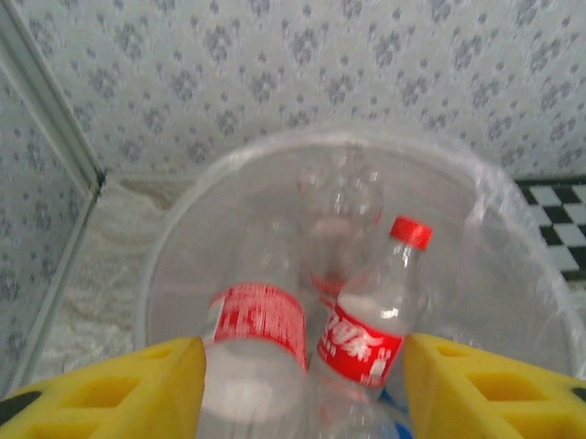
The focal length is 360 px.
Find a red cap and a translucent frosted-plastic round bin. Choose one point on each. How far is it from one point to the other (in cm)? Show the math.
Red cap: pixel (407, 230), depth: about 27.4 cm
Translucent frosted-plastic round bin: pixel (487, 246), depth: about 26.6 cm
Offset in the image plane: about 5.9 cm
Depth offset = 27.4 - 26.6 = 0.8 cm
Straight-line distance = sqrt(offset in the image plane^2 + depth offset^2) = sqrt(5.9^2 + 0.8^2) = 6.0 cm
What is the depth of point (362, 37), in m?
0.48
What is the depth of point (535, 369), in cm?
6.9
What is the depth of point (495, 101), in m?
0.57
